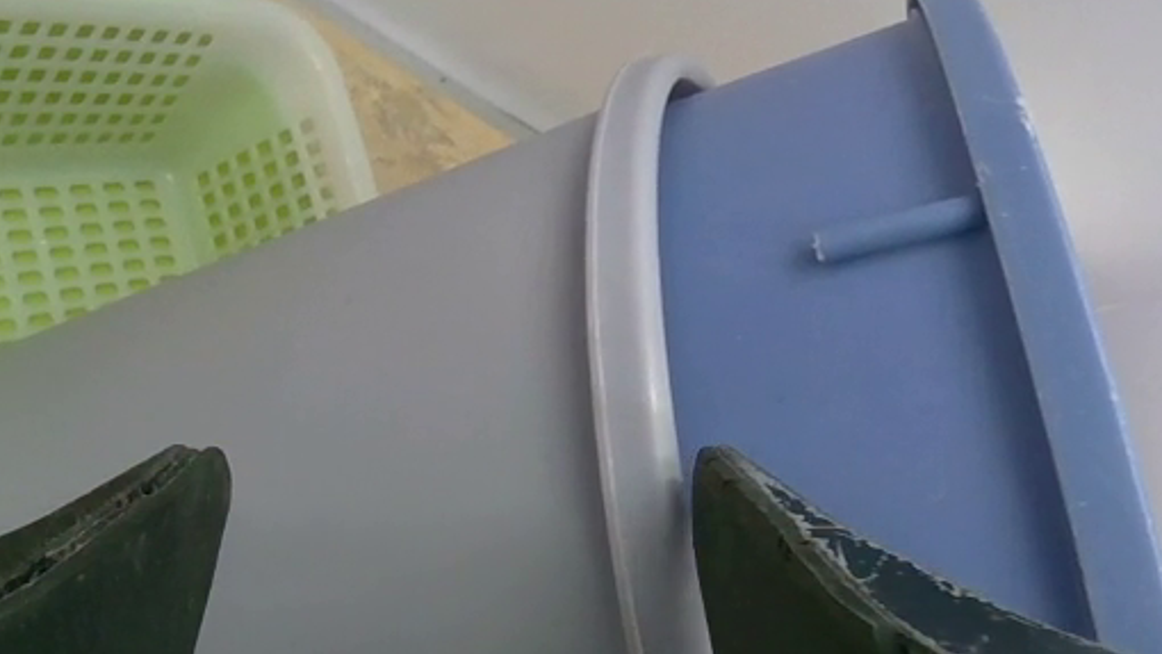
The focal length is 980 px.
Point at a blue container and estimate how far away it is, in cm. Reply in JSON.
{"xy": [885, 345], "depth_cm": 15.5}
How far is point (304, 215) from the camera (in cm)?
43.1
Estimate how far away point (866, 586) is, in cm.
9.0
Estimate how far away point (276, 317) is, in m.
0.210
